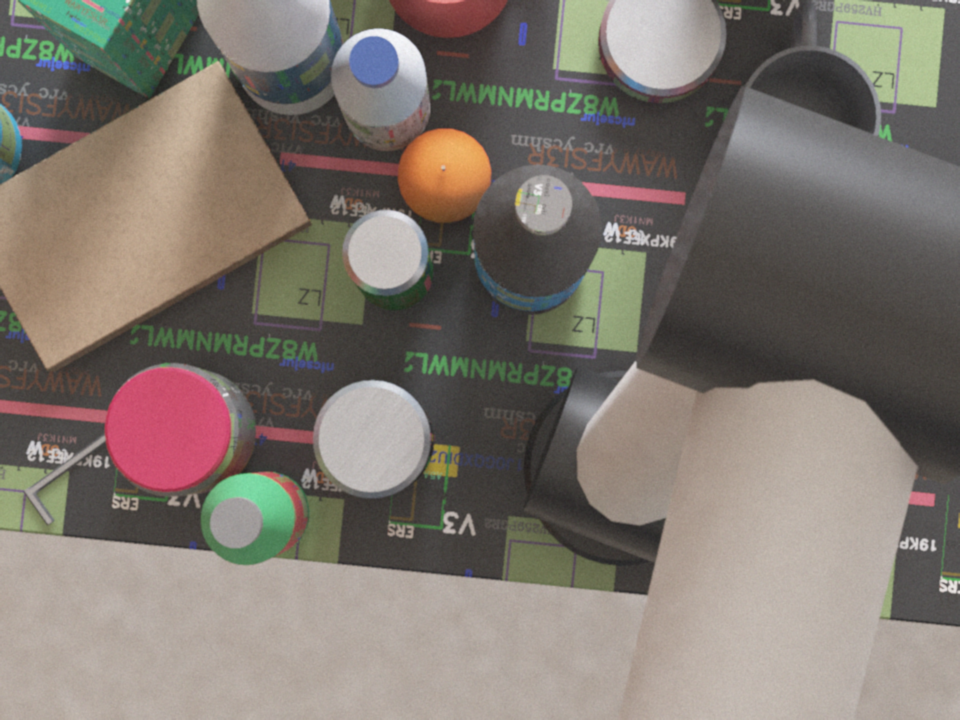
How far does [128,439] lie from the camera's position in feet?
3.928

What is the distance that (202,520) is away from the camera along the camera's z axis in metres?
1.190

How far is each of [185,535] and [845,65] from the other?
0.543 metres

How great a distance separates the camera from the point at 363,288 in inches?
46.90

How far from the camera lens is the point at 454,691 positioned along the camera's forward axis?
7.309ft

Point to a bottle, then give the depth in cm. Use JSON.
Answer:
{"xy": [535, 238], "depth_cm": 106.0}

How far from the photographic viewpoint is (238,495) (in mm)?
1165

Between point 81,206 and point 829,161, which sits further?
point 81,206

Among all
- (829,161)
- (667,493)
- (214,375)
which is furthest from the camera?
(214,375)

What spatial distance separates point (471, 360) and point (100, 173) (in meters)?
0.281

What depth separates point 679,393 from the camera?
0.767 meters

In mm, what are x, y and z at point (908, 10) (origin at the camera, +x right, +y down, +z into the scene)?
(296, -242, 1331)

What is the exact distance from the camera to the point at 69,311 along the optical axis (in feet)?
4.249

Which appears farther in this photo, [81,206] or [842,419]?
[81,206]

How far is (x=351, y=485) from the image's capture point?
47.48 inches

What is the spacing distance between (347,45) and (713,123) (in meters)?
0.274

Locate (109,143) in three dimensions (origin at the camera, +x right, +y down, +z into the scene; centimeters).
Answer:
(-25.0, -14.6, 130.1)

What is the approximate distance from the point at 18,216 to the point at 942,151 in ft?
2.075
